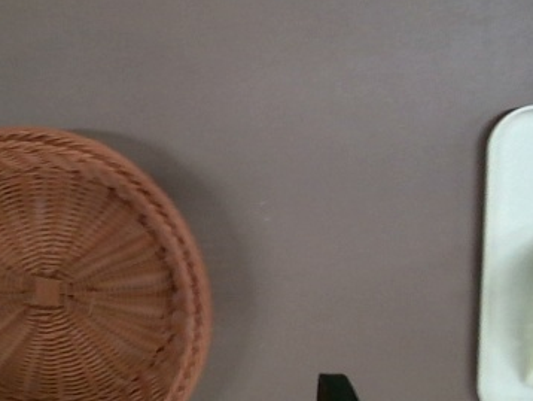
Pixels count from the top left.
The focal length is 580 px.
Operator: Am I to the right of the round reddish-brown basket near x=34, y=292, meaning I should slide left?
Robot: Yep
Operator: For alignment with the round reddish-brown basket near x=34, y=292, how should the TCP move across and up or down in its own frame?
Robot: 0.126 m left and 0.090 m down
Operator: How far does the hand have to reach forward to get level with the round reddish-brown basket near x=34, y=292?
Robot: 0.334 m
